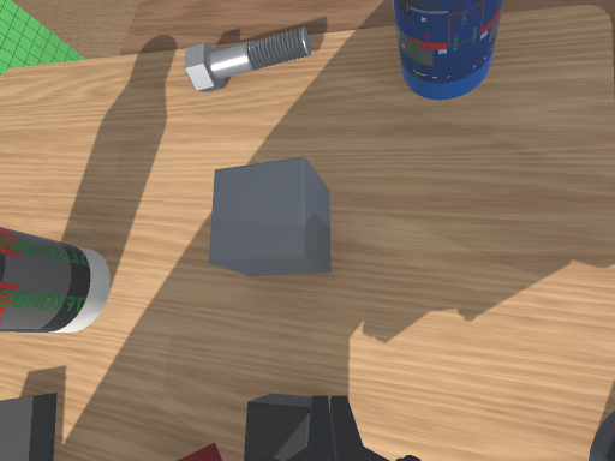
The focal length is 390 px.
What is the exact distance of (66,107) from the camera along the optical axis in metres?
0.296

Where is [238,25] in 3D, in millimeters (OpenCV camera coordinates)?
(-47, -139, 264)

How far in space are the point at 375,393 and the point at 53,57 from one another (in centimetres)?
62.4

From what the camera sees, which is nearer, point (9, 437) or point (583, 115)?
point (583, 115)

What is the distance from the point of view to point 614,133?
6.93 inches

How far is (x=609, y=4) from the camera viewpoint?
192mm

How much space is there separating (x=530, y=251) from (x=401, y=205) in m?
0.061

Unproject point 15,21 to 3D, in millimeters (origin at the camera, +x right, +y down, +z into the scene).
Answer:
(-373, -267, 498)

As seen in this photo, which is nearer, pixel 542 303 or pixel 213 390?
pixel 542 303

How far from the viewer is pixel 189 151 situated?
249 mm

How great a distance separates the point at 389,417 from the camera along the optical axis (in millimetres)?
176

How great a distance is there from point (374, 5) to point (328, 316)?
185mm

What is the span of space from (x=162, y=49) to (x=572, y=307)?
29.4 cm

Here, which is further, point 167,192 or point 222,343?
point 167,192

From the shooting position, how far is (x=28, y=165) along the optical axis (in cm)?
29.3

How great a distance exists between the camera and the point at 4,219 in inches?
11.27

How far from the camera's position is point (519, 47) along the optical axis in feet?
0.654
